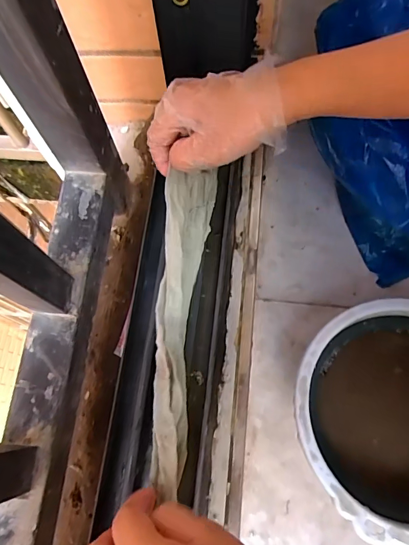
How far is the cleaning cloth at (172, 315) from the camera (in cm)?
30.3
